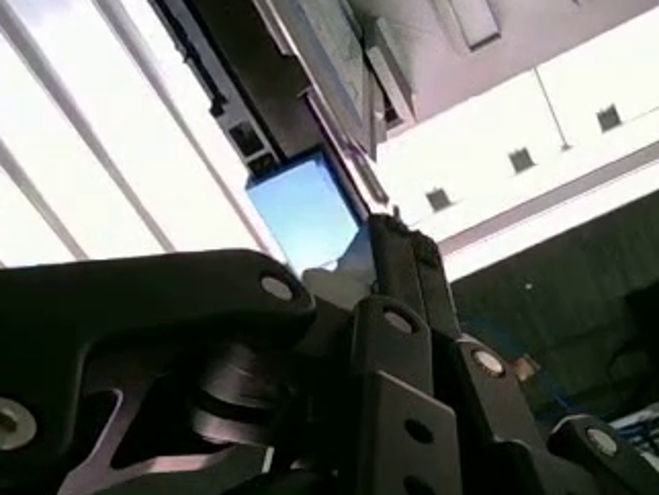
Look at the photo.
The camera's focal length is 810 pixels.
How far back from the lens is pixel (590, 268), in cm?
130 cm.

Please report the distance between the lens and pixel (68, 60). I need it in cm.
34 cm.

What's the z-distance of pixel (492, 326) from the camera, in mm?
1356 mm.

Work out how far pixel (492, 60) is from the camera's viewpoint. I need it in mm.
328 mm.

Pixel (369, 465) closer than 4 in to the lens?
Yep.

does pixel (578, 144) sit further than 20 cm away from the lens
Yep.

